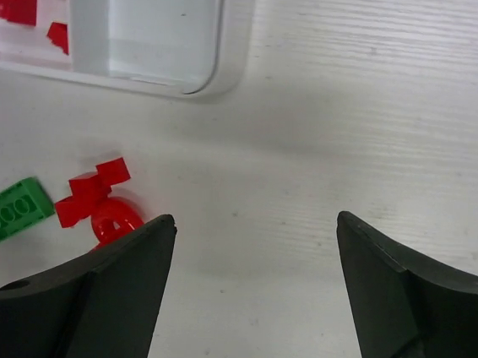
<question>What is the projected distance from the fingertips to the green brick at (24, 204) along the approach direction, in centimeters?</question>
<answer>Around 5.9 centimeters</answer>
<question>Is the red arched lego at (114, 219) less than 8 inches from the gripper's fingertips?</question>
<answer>Yes</answer>
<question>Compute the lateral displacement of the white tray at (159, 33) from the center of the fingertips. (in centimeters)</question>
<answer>Left 5.7 centimeters</answer>
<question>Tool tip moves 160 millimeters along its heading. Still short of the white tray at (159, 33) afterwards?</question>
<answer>No</answer>
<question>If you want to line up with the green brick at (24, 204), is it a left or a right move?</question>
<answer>Left</answer>
